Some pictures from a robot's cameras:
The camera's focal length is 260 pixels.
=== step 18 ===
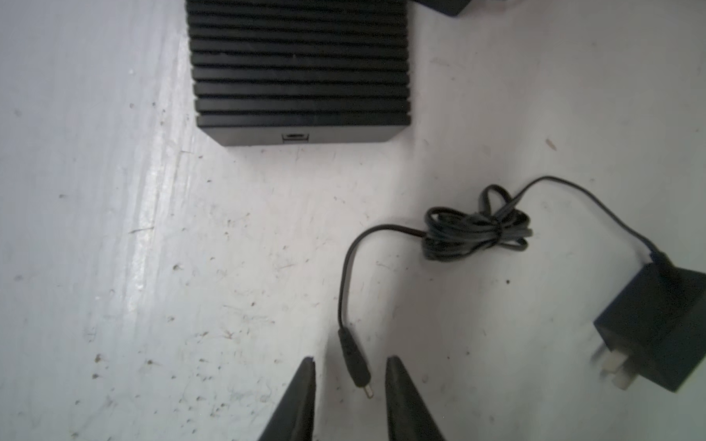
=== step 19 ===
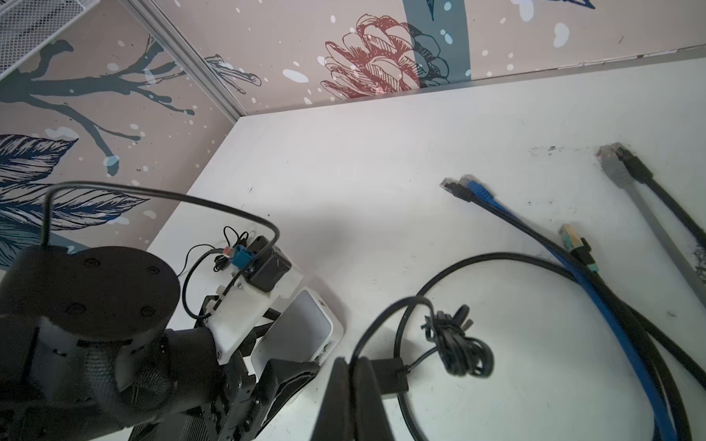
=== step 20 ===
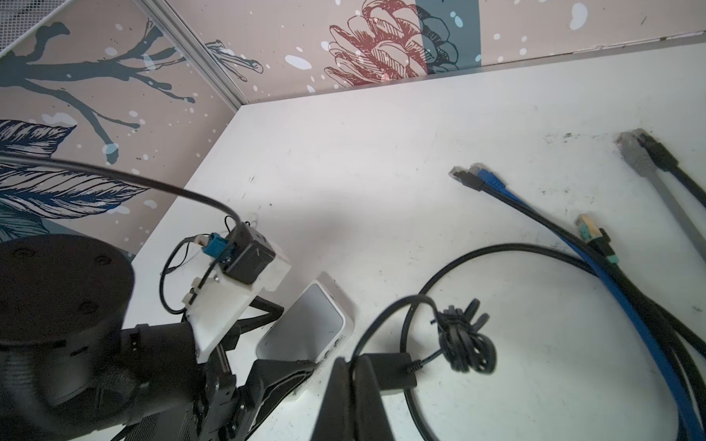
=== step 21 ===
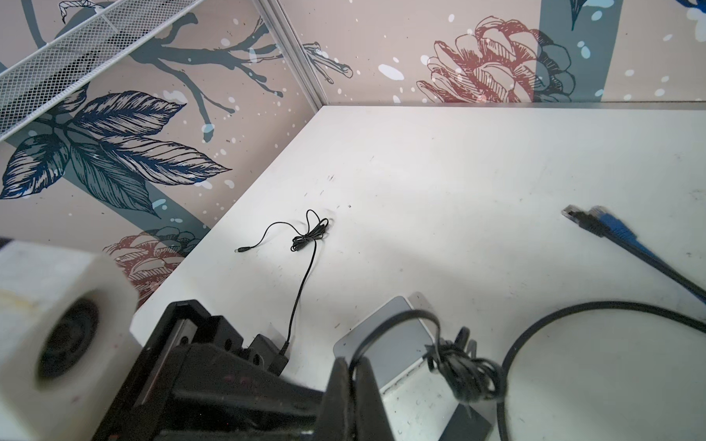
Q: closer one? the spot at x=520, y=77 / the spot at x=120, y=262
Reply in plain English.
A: I'd say the spot at x=520, y=77.
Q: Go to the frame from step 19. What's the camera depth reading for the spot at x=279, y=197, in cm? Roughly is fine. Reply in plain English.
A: I'd say 47 cm.
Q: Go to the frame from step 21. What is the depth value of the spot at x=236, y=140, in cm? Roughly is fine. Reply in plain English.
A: It's roughly 67 cm from the lens.
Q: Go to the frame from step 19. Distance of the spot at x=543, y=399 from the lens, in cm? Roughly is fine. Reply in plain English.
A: It's 20 cm away.
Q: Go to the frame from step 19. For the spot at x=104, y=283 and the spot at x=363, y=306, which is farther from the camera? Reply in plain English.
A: I think the spot at x=363, y=306.
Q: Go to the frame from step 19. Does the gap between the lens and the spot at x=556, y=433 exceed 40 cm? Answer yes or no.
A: No
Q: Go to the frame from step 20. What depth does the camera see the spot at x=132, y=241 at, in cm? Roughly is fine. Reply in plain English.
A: 62 cm or so.
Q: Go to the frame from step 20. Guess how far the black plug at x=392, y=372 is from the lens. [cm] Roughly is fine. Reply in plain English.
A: Roughly 22 cm.
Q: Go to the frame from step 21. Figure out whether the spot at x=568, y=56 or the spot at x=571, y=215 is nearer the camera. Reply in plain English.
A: The nearer one is the spot at x=571, y=215.
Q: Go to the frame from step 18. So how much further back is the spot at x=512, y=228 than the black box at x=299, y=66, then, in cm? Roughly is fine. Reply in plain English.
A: Close to 4 cm.
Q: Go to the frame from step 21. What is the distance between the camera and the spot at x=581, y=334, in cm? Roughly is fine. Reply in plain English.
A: Roughly 23 cm from the viewpoint.
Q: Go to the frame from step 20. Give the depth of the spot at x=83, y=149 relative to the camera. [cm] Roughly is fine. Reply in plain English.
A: Roughly 53 cm from the viewpoint.
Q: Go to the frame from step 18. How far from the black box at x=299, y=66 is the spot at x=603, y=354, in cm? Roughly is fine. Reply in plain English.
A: My estimate is 21 cm.
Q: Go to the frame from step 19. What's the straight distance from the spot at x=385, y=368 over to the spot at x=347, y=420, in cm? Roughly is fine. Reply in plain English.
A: Estimated: 19 cm.
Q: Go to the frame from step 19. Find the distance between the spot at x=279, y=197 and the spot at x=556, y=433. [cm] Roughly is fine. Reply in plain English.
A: About 44 cm apart.
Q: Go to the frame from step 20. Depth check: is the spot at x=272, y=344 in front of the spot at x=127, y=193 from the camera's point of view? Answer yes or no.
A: Yes
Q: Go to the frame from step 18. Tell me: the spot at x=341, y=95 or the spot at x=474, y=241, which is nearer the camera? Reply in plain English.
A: Should be the spot at x=341, y=95.
